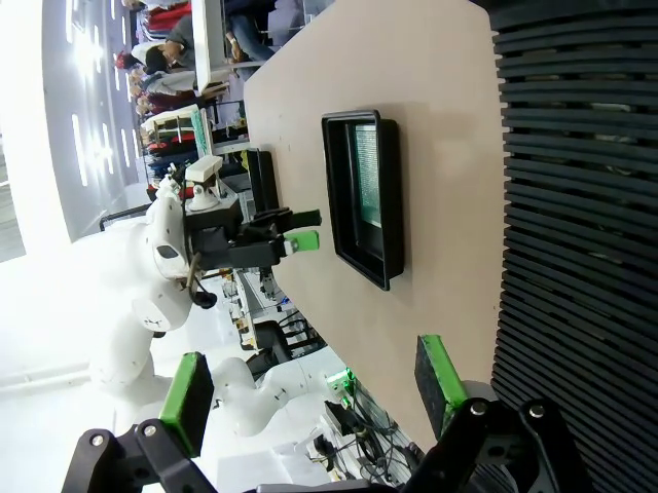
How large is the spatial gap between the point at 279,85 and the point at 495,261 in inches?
21.83

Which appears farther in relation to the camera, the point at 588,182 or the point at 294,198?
the point at 294,198

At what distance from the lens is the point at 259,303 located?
3.159 metres

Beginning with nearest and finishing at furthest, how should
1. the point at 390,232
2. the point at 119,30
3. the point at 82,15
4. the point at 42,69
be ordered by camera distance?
the point at 390,232 < the point at 42,69 < the point at 82,15 < the point at 119,30

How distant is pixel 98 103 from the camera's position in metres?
5.478

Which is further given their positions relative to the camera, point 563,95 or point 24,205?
point 24,205

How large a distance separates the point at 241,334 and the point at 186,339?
473mm

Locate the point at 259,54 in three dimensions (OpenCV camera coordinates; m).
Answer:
(-0.525, -1.458, 2.405)

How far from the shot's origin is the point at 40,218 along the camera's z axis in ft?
11.209

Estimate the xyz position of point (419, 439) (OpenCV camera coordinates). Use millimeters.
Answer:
(122, 255, 459)

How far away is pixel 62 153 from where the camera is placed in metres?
3.711

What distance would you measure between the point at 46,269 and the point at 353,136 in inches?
185.62

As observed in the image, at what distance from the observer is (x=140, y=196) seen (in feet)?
20.907

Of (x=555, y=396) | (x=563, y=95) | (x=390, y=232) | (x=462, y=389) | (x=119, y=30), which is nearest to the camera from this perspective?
(x=462, y=389)

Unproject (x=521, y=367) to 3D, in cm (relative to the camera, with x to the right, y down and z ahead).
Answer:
(13.9, 8.3, 23.9)

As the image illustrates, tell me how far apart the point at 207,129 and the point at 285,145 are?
5.687 ft

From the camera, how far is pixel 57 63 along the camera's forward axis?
3.479 m

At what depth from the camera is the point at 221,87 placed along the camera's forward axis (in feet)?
18.266

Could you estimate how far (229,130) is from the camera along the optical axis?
10.500ft

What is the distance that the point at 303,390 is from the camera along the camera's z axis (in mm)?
1022

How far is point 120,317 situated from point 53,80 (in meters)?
4.960

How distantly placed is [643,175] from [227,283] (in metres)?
2.901

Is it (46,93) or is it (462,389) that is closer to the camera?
(462,389)
